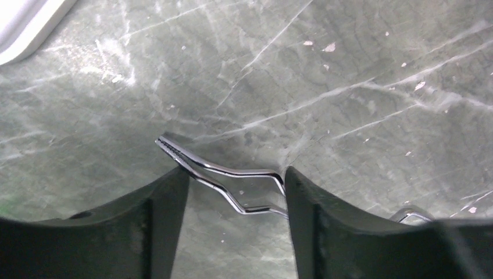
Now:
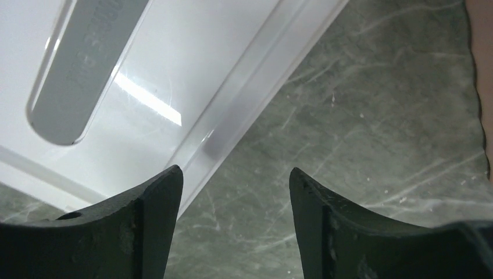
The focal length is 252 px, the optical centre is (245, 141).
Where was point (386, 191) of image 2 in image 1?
[404, 64]
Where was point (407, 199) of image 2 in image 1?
[425, 85]
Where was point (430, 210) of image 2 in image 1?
[445, 110]
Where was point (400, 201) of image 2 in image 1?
[416, 88]
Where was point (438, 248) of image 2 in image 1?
on the gripper
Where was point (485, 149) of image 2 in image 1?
out of view
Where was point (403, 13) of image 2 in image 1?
out of view
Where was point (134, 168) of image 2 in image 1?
out of view
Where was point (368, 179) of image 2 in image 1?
[387, 34]
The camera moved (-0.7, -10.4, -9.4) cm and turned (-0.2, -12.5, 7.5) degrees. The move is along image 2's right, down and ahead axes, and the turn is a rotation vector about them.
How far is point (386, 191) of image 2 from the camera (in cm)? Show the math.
Match in image 1: (404, 64)
Lens distortion: small
With the camera's turn undone = (404, 64) rotated by (0.2, 12.5, -7.5) degrees = (480, 21)
Disparity in y = 21 − 191 = -170 px
Pixels from centre = 21 − 141 = -120 px
Depth = (focal length × move down − pixels from centre × move ahead) / disparity = (252 × (-10.4) − (-120) × (-9.4)) / (-170) = (-2620.8 − 1128) / (-170) = -3748.8 / (-170) = 22.1 cm
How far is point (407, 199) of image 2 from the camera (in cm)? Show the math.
Match in image 1: (425, 85)
Lens distortion: small
With the camera's turn undone = (425, 85) rotated by (0.2, 12.5, -7.5) degrees = (513, 40)
Disparity in y = 40 − 199 = -159 px
Pixels from centre = 40 − 141 = -101 px
Depth = (focal length × move down − pixels from centre × move ahead) / disparity = (252 × (-10.4) − (-101) × (-9.4)) / (-159) = (-2620.8 − 949.4) / (-159) = -3570.2 / (-159) = 22.5 cm
